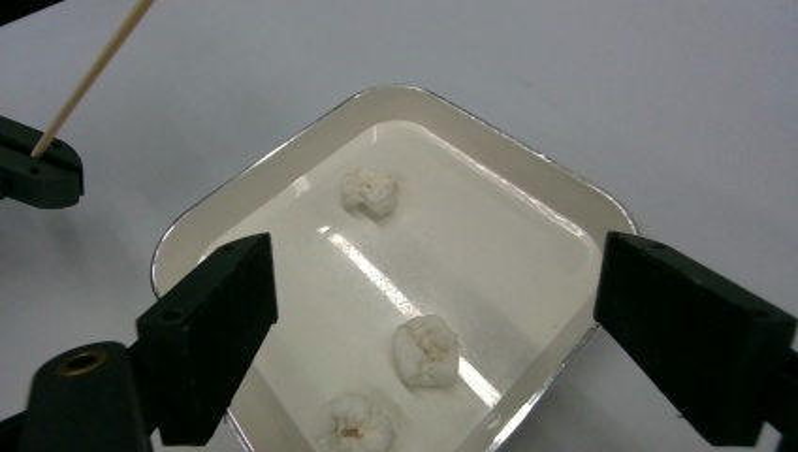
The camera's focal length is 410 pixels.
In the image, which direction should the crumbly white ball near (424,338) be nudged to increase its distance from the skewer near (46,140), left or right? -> right
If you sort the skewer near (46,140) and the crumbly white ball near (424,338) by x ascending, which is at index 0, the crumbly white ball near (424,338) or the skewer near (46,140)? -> the skewer
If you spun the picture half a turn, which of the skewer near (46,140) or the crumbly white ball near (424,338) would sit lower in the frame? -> the skewer
